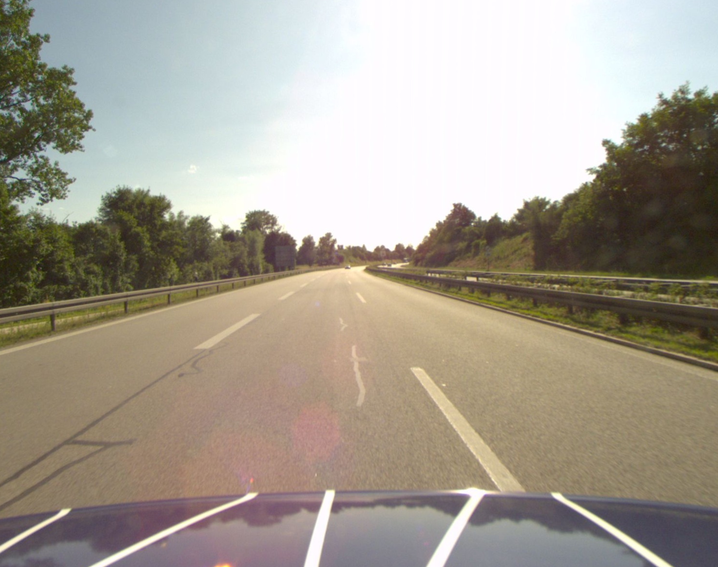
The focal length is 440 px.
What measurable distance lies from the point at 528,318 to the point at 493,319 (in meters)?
0.93

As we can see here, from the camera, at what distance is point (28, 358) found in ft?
26.8

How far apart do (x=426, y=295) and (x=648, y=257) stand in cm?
2528

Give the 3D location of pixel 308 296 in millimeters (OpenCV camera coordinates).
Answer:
(-2755, 667, 22806)

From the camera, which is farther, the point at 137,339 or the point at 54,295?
the point at 54,295

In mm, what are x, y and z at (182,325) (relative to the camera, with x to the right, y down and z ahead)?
(-5131, 1210, 12389)

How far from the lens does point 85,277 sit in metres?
38.7

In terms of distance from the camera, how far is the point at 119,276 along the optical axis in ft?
144

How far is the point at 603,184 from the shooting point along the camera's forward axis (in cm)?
4318

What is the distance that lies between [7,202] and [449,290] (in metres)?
32.1

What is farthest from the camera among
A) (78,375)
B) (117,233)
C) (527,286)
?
(117,233)

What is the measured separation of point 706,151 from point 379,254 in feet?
120

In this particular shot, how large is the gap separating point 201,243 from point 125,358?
72343mm

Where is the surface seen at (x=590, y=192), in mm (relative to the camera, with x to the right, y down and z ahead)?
(22881, -9072, 45520)

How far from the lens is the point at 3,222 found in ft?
101

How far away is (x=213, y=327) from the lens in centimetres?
1190

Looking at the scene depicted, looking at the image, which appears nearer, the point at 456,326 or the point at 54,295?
the point at 456,326

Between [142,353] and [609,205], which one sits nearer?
[142,353]

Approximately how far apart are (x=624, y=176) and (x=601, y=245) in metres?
9.35

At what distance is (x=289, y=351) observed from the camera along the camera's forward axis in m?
8.44

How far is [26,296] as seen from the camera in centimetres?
3216

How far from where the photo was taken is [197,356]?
8.12 meters

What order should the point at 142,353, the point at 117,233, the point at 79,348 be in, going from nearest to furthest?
1. the point at 142,353
2. the point at 79,348
3. the point at 117,233
